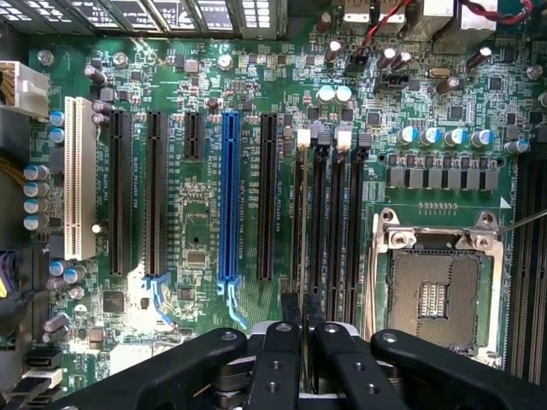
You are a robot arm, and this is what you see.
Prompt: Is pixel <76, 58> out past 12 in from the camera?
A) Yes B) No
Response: B)

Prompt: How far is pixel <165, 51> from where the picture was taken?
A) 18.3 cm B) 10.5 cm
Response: A)

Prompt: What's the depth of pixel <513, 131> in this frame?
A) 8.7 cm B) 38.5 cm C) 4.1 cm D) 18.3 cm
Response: D)

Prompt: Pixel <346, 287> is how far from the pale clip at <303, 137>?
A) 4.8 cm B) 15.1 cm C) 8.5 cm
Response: C)

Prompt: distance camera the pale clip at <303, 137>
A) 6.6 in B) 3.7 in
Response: A)

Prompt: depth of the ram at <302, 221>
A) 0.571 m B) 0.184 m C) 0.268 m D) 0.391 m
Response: B)

